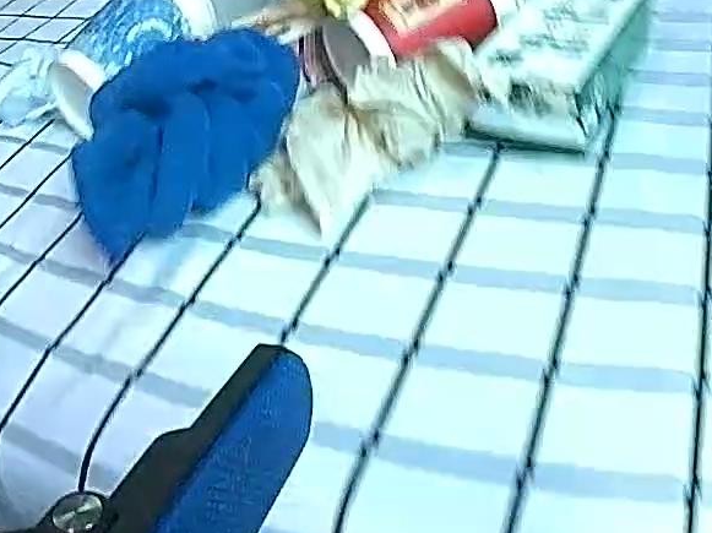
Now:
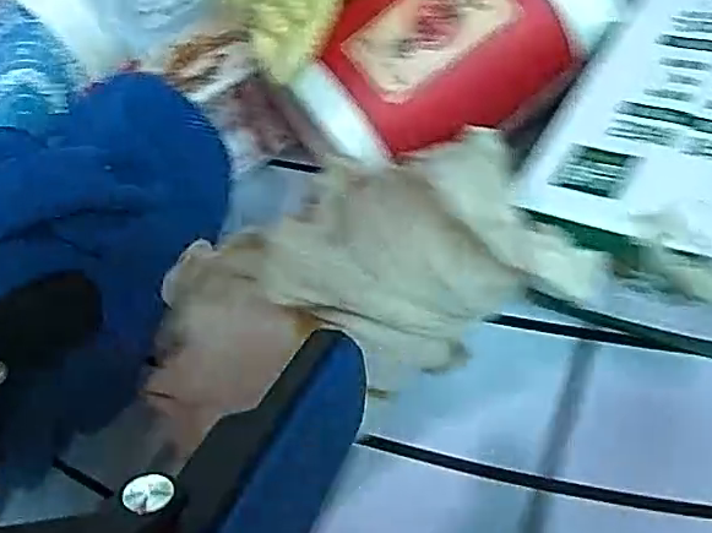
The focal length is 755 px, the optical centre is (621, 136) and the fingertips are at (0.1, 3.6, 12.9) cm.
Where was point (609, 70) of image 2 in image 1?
[513, 23]
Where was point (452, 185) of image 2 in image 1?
[448, 50]
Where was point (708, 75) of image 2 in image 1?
[565, 26]
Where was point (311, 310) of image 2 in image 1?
[366, 107]
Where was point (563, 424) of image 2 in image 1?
[485, 182]
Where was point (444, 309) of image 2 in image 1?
[437, 112]
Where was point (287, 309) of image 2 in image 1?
[351, 110]
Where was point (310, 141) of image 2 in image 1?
[342, 69]
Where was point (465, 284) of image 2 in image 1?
[450, 100]
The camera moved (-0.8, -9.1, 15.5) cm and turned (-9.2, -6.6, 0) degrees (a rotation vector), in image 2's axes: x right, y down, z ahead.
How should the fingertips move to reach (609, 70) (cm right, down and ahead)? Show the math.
Match in image 1: (513, 23)
Lens distortion: small
With the camera's turn undone = (513, 23) rotated by (9.2, 6.6, 0) degrees = (598, -103)
Shift in y = -103 − 70 = -173 px
Pixels from centre = -103 − 136 = -239 px
Depth = (focal length × move down − pixels from centre × move ahead) ÷ shift = (755 × (-9.1) − (-239) × 15.5) ÷ (-173) = (-6870.5 − (-3704.5)) ÷ (-173) = -3166 ÷ (-173) = 18.3 cm
Right of the camera = (x − centre x) × depth ÷ focal length = (609 − 621) × 18.3 ÷ 755 = -0.3 cm
Down from the camera = (y − centre y) × depth ÷ focal length = (70 − 136) × 18.3 ÷ 755 = -1.6 cm
Offset = (right, down, depth) − fingertips = (-0.3, -1.6, 18.3) − (0.1, 3.6, 12.9) = (-0.4, -5.2, 5.4) cm
Would closing now pinch that exact spot? no
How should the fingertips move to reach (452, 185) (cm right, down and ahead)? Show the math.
Match in image 1: (448, 50)
Lens distortion: small
With the camera's turn undone = (448, 50) rotated by (9.2, 6.6, 0) degrees = (534, -73)
Shift in y = -73 − 185 = -258 px
Pixels from centre = -73 − 136 = -209 px
Depth = (focal length × move down − pixels from centre × move ahead) ÷ shift = (755 × (-9.1) − (-209) × 15.5) ÷ (-258) = (-6870.5 − (-3239.5)) ÷ (-258) = -3631 ÷ (-258) = 14.1 cm
Right of the camera = (x − centre x) × depth ÷ focal length = (452 − 621) × 14.1 ÷ 755 = -3.2 cm
Down from the camera = (y − centre y) × depth ÷ focal length = (185 − 136) × 14.1 ÷ 755 = 0.9 cm
Offset = (right, down, depth) − fingertips = (-3.2, 0.9, 14.1) − (0.1, 3.6, 12.9) = (-3.3, -2.7, 1.2) cm
Would closing now pinch that exact spot? no
